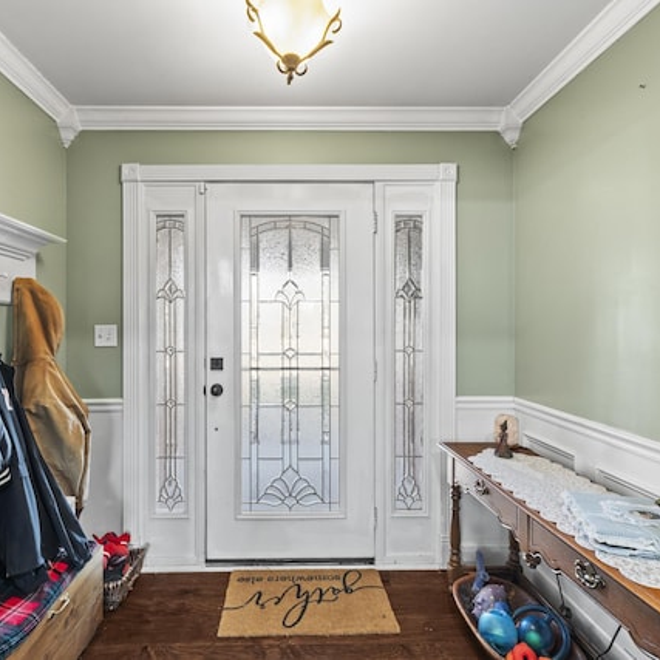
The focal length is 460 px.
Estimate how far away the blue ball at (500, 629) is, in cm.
176.0
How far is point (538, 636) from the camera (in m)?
1.717
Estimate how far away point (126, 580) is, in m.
2.121
